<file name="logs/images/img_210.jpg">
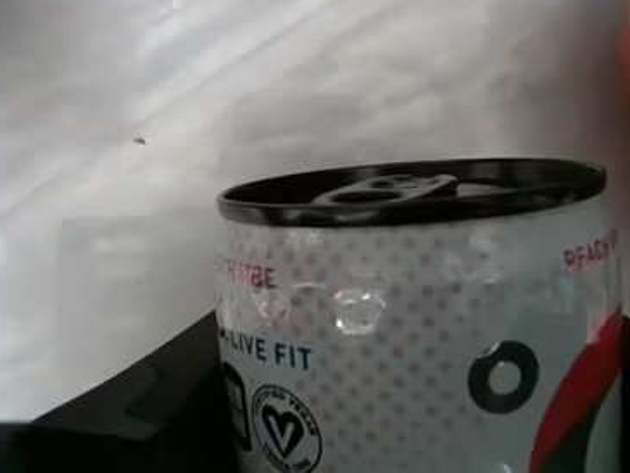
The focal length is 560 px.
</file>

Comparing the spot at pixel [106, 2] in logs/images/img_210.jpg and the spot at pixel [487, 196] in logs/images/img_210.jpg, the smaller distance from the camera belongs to the spot at pixel [487, 196] in logs/images/img_210.jpg.
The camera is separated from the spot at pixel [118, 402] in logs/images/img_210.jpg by 6cm.
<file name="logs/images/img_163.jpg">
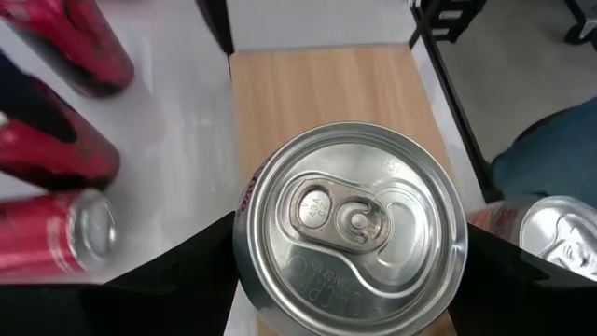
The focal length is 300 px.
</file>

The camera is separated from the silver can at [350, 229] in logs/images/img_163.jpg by 8cm.
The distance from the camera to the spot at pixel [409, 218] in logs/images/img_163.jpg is 8cm.
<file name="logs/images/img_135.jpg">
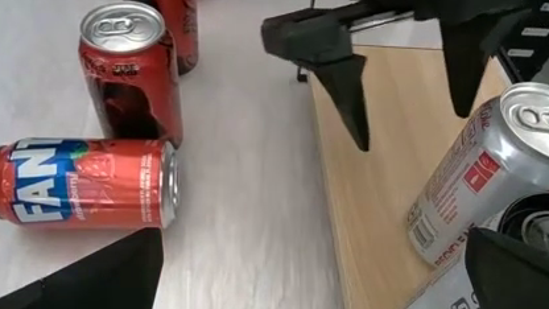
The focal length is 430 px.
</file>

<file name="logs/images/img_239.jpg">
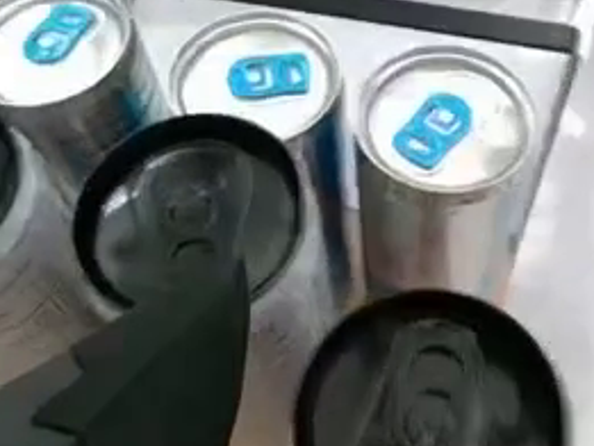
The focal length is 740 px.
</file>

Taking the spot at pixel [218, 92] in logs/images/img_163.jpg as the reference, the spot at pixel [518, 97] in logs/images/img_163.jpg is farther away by 106cm.
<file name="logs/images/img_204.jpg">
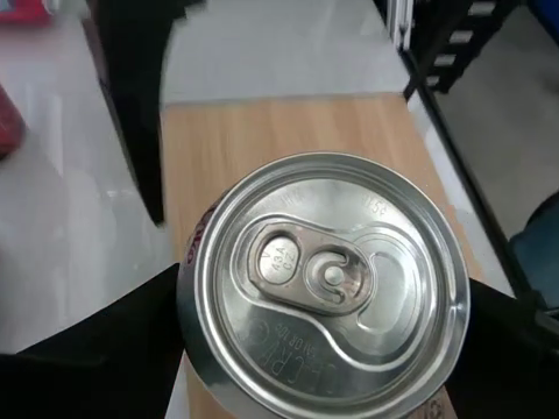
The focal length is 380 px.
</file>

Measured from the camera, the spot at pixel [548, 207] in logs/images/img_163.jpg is 14cm away.
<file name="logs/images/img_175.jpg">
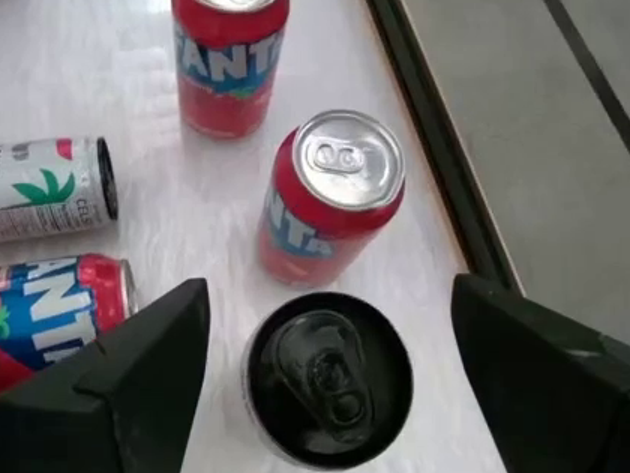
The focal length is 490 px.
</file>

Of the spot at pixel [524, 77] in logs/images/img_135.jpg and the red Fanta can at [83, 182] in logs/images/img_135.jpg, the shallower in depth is the red Fanta can at [83, 182] in logs/images/img_135.jpg.
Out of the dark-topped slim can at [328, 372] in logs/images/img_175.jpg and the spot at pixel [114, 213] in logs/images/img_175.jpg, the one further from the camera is the spot at pixel [114, 213] in logs/images/img_175.jpg.
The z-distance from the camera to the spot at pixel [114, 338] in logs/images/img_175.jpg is 7cm.
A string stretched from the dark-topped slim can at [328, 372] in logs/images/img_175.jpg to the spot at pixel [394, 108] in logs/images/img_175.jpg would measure 28cm.
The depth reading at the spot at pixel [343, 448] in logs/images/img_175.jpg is 16cm.
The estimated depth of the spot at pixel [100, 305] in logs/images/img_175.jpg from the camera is 24cm.
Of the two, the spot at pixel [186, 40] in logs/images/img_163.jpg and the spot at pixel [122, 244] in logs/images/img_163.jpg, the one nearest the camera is the spot at pixel [122, 244] in logs/images/img_163.jpg.
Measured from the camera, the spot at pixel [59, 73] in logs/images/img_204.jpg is 32cm away.
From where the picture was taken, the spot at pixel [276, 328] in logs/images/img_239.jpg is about 17cm away.
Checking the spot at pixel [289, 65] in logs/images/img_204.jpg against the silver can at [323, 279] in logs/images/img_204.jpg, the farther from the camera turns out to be the spot at pixel [289, 65] in logs/images/img_204.jpg.
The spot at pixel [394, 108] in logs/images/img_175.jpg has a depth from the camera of 39cm.
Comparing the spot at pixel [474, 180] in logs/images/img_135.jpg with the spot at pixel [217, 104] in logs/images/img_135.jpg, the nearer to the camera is the spot at pixel [474, 180] in logs/images/img_135.jpg.
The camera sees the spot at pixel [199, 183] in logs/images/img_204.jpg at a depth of 25cm.
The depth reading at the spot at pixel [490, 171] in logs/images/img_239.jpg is 19cm.
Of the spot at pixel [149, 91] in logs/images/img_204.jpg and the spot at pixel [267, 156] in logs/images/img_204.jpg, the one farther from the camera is the spot at pixel [267, 156] in logs/images/img_204.jpg.
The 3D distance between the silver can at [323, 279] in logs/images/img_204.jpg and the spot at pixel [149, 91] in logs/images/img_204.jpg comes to 7cm.
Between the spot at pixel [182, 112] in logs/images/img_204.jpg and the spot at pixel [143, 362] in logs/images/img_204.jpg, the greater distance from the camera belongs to the spot at pixel [182, 112] in logs/images/img_204.jpg.
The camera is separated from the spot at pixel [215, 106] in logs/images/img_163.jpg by 33cm.
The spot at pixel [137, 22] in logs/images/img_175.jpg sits 38cm from the camera.
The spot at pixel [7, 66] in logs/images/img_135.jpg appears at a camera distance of 42cm.
